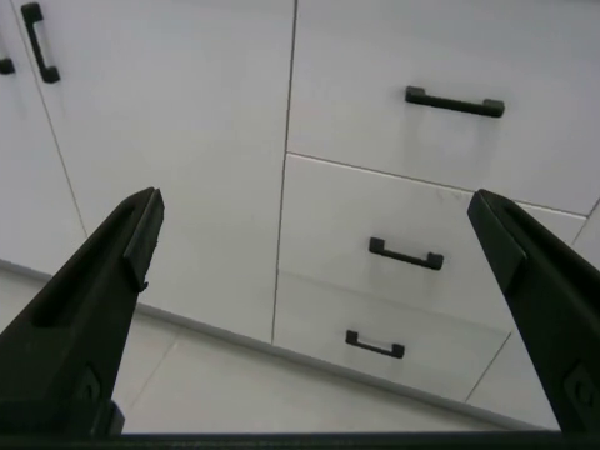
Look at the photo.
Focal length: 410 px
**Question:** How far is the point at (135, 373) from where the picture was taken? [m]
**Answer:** 0.783 m.

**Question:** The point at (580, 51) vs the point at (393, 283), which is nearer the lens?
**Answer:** The point at (580, 51).

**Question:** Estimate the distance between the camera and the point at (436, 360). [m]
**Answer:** 0.674 m.

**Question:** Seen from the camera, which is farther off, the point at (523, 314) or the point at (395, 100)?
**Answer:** The point at (395, 100).

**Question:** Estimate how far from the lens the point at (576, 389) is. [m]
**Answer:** 0.085 m.

